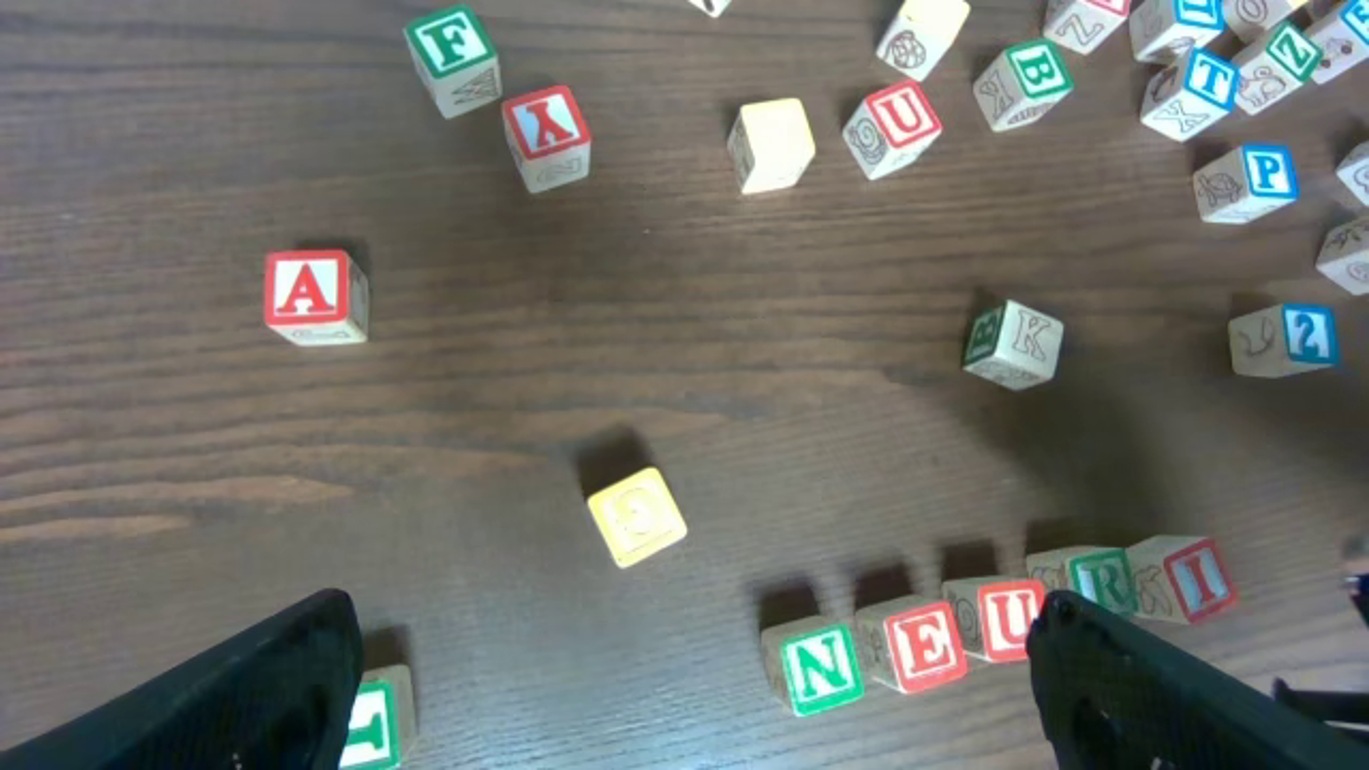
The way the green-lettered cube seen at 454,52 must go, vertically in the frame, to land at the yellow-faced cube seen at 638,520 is down.
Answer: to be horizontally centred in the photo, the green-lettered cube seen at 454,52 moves right.
